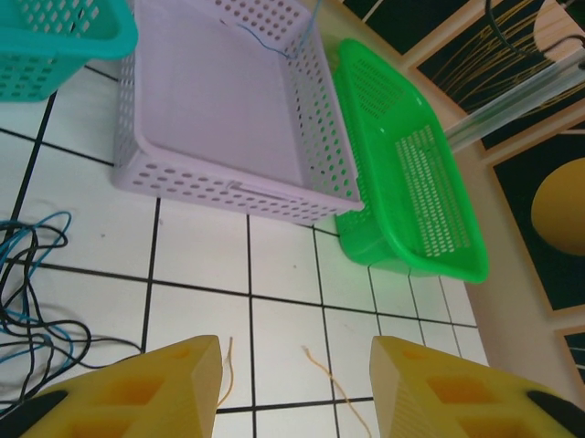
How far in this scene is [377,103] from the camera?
66.2 centimetres

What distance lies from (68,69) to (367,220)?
0.324 metres

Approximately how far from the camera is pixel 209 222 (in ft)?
1.180

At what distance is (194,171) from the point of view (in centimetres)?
27.8

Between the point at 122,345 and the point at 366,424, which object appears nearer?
the point at 122,345

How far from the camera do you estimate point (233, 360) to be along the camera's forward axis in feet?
1.036

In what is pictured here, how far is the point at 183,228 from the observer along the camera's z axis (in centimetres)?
33.7

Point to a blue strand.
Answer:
[270, 48]

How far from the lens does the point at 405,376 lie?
70mm

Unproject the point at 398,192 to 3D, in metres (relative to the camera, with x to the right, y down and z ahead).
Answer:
(0.192, -0.050, 0.646)

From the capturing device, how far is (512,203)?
0.716m

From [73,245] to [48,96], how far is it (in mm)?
124

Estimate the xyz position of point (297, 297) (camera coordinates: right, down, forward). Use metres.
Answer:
(0.007, 0.084, 0.395)

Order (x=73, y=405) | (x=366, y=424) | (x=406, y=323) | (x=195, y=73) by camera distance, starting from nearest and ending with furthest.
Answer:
(x=73, y=405), (x=366, y=424), (x=195, y=73), (x=406, y=323)

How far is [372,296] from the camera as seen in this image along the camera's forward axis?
1.591 feet

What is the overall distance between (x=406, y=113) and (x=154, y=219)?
1.752 ft

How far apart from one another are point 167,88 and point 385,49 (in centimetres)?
41.2

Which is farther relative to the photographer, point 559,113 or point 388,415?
point 559,113
